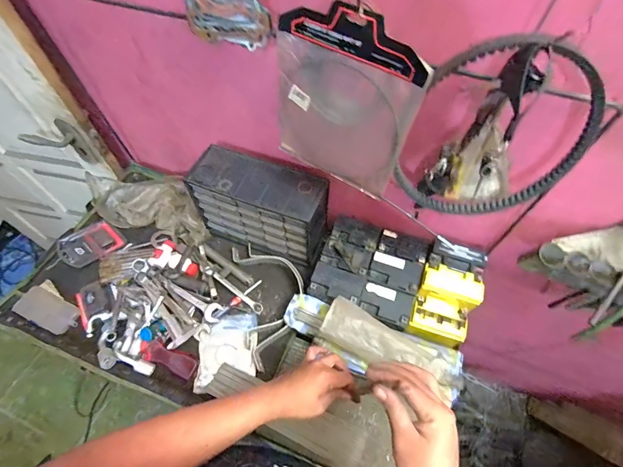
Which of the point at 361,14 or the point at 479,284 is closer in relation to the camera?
the point at 361,14

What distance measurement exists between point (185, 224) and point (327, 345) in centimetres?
49.0

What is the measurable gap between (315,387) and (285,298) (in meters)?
0.30

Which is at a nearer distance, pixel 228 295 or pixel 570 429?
pixel 228 295

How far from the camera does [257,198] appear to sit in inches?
27.40

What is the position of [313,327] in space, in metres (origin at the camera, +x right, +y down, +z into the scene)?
(0.004, 0.197, 0.691)

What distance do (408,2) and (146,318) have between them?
762 mm

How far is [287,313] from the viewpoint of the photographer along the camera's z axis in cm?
70.9

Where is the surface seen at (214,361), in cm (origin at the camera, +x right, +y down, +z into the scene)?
(-20.9, 27.8, 71.5)

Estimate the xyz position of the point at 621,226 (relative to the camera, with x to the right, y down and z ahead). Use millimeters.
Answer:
(526, -12, 562)

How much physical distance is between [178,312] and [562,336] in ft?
3.46

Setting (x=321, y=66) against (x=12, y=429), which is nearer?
(x=321, y=66)

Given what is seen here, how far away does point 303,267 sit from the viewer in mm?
818

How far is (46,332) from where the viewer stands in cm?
73.2

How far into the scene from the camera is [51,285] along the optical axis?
783 mm

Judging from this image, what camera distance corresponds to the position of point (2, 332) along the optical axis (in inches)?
57.62

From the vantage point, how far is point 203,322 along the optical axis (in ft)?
2.41

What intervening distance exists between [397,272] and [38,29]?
893 millimetres

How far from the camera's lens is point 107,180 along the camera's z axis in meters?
0.92

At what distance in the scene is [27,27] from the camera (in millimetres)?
667

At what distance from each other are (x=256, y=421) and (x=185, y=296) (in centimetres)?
39.1

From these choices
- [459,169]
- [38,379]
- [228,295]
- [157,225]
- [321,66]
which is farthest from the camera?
[38,379]

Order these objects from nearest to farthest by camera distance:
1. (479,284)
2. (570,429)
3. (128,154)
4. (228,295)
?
(479,284)
(228,295)
(128,154)
(570,429)
